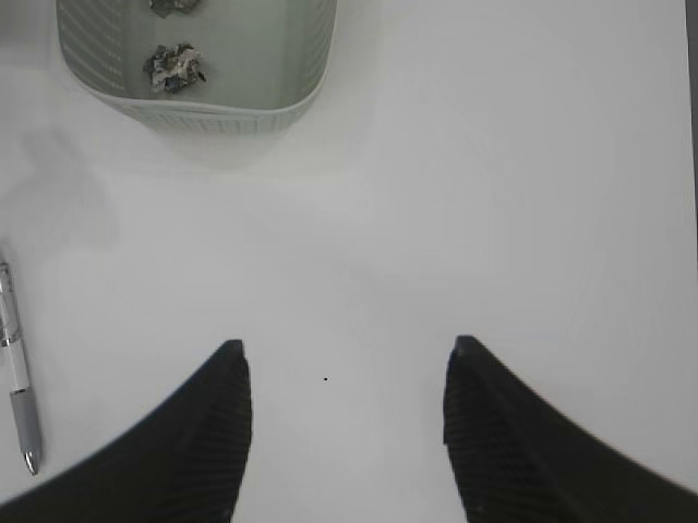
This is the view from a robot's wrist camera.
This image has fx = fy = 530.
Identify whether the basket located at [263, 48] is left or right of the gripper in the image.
Left.
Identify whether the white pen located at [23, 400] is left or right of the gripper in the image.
Left.
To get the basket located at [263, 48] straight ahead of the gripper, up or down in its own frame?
Up.
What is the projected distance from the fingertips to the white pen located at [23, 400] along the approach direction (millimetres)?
About 180 millimetres.
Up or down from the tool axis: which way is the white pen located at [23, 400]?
Down.
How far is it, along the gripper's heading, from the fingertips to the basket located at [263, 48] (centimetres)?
About 32.2 centimetres.
